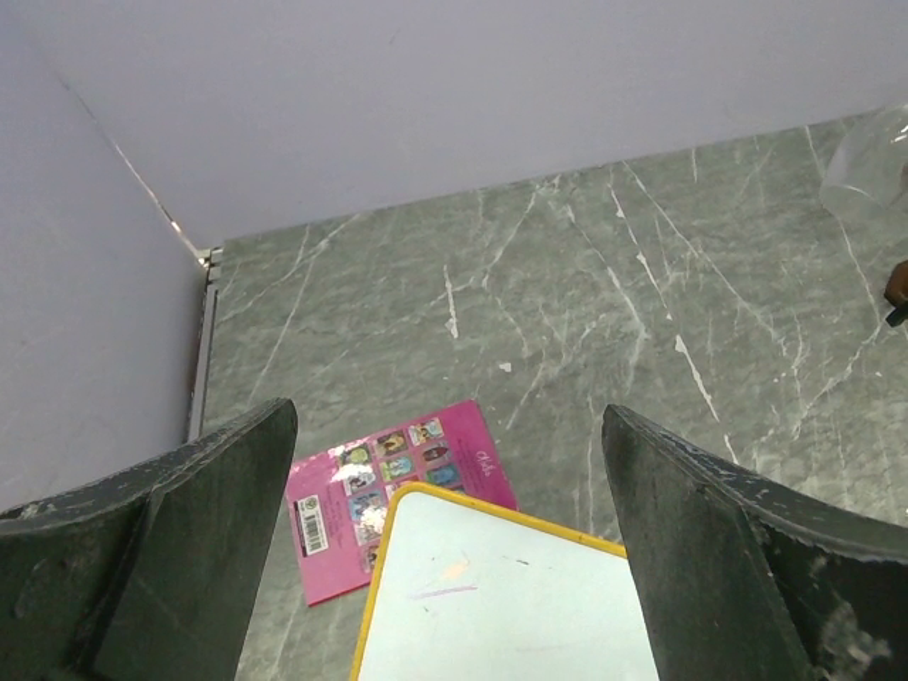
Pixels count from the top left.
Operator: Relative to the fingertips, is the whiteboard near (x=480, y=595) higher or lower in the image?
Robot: Lower.
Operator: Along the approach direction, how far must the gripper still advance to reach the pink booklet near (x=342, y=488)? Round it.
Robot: Approx. 0.15 meters.
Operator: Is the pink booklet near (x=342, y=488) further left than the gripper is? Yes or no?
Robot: Yes
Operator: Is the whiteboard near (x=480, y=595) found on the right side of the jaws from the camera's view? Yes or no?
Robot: Yes
